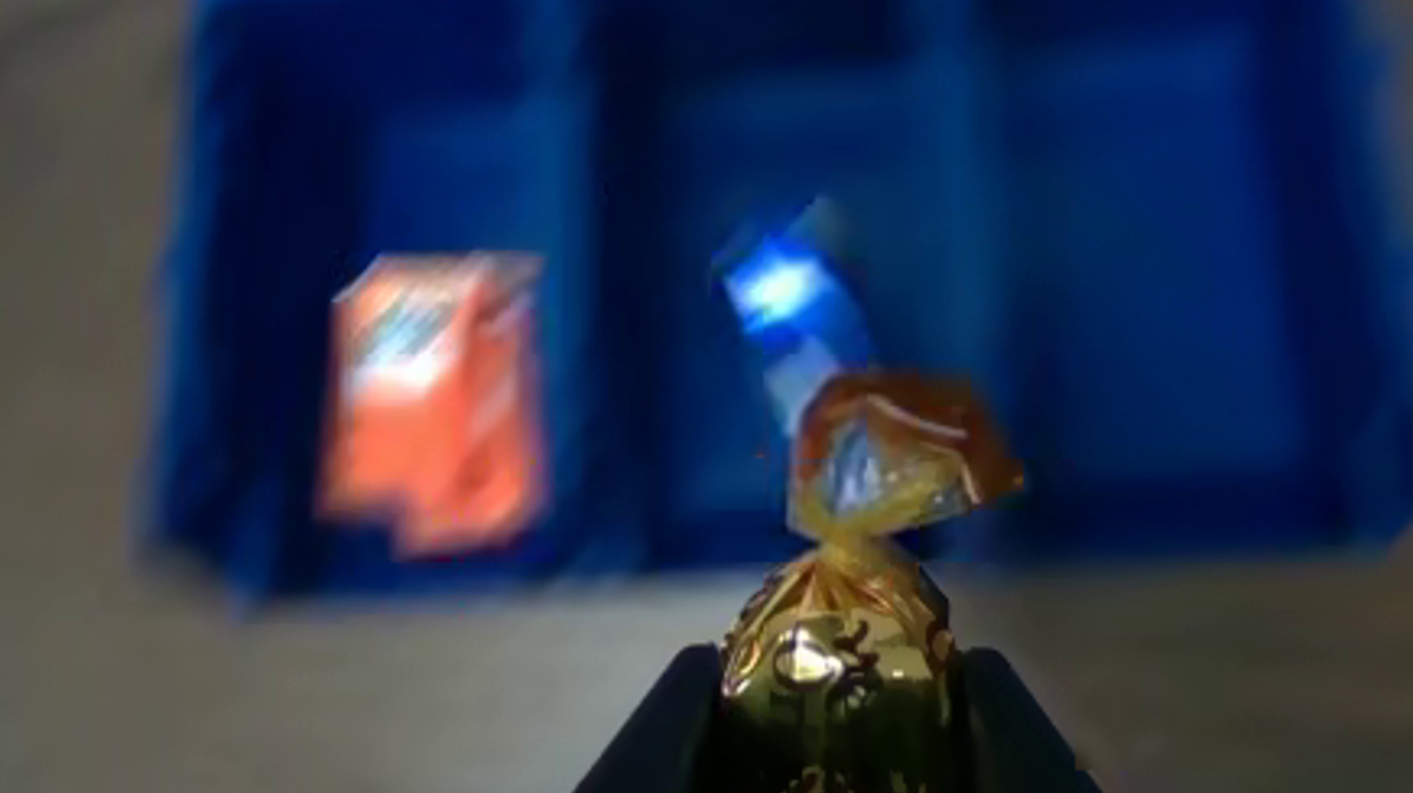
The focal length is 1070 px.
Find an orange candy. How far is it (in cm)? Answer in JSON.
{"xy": [430, 394], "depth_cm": 28.5}
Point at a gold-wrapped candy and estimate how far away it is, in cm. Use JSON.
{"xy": [839, 658], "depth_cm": 8.3}
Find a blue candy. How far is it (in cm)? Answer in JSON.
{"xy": [787, 300], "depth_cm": 26.5}
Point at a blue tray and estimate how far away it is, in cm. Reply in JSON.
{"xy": [1356, 219], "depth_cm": 24.7}
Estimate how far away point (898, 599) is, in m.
0.088
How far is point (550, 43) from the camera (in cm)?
26.8
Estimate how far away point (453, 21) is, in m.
0.297
